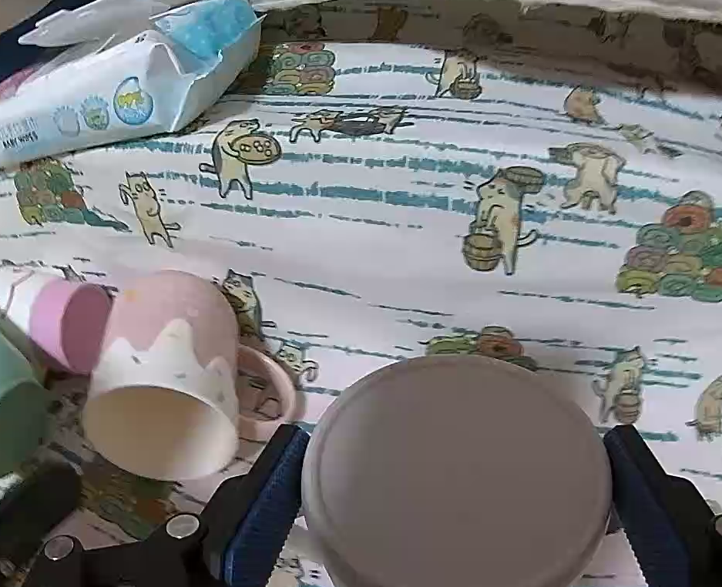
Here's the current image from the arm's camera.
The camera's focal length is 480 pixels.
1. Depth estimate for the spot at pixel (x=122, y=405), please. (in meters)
Around 0.225 meters.
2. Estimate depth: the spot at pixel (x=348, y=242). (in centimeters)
23.9 centimeters, roughly.
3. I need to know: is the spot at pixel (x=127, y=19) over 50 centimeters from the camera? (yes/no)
No
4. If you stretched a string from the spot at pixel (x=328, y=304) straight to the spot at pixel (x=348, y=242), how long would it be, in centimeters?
4.7 centimeters
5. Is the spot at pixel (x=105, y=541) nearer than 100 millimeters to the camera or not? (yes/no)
No
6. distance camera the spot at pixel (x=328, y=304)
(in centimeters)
27.1 centimeters.
